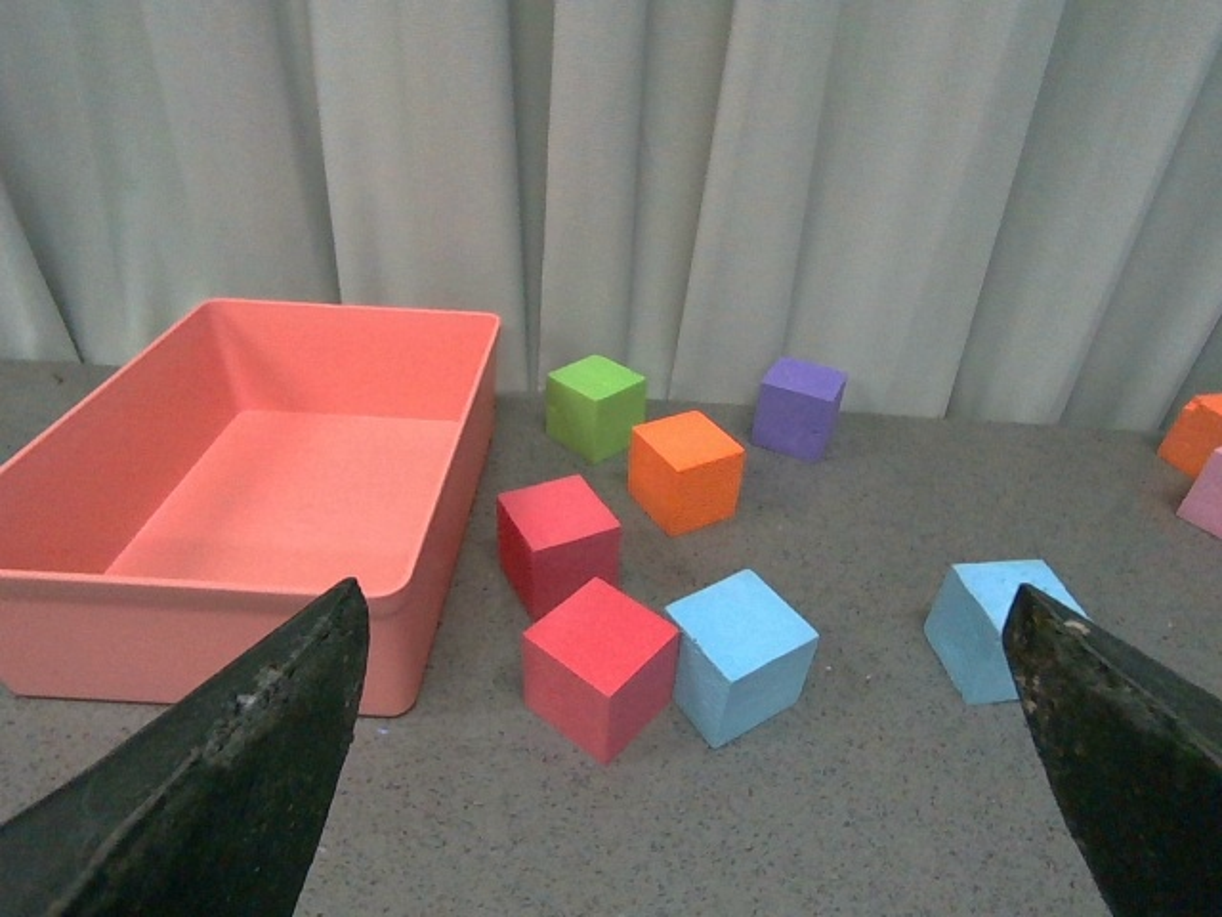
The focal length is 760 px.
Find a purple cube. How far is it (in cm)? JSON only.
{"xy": [799, 392], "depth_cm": 63.3}
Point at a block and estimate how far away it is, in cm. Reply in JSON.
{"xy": [600, 658], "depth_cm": 38.5}
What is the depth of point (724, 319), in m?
0.69
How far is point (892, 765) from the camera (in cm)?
41.2
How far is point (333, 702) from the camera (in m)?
0.09
